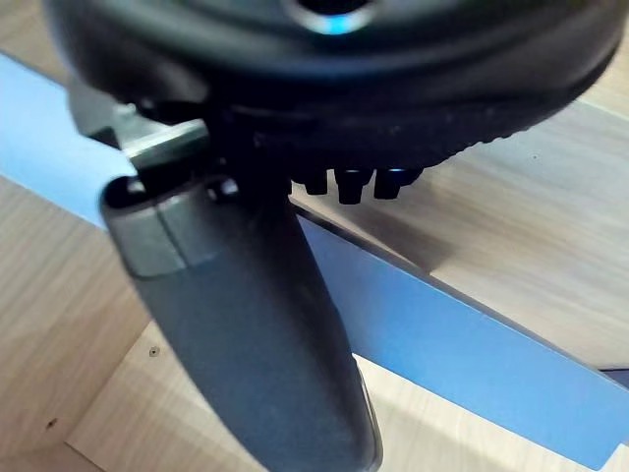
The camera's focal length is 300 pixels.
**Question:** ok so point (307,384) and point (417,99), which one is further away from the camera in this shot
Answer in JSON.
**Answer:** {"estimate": "point (307,384)"}

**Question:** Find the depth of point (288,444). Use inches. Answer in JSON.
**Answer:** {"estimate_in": 3.4}

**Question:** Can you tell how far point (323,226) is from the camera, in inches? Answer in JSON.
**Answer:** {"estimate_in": 4.5}

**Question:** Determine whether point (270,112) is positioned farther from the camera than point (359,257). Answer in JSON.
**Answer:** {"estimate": false}

